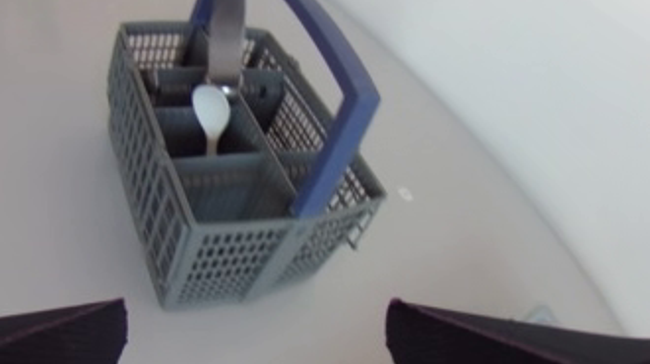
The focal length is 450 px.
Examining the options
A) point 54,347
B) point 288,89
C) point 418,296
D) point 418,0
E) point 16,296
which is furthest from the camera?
point 418,0

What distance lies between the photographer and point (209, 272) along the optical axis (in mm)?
278

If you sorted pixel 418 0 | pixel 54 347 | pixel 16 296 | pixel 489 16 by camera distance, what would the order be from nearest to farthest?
pixel 54 347
pixel 16 296
pixel 489 16
pixel 418 0

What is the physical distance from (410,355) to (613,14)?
2.207ft

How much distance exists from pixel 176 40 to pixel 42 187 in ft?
0.599

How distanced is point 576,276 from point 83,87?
72.2cm

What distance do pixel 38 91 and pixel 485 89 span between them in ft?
2.185

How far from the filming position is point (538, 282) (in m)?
0.550

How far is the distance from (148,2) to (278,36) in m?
0.211

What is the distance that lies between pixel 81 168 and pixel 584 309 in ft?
2.186

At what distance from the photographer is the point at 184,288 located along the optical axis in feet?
0.932

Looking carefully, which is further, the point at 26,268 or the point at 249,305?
the point at 249,305

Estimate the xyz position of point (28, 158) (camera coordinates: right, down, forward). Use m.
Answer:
(-0.264, -0.023, 0.338)

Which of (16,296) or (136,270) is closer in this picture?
(16,296)

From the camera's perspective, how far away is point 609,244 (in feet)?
1.987

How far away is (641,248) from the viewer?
565 millimetres

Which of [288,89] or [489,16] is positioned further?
[489,16]

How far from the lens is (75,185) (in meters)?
0.345

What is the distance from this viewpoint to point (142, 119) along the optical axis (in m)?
0.279

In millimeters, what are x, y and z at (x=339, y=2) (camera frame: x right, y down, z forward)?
(40, -383, 907)

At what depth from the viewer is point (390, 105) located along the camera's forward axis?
0.681 meters

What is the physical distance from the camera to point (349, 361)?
352mm

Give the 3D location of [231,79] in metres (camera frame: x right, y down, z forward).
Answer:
(-0.066, -0.074, 0.312)
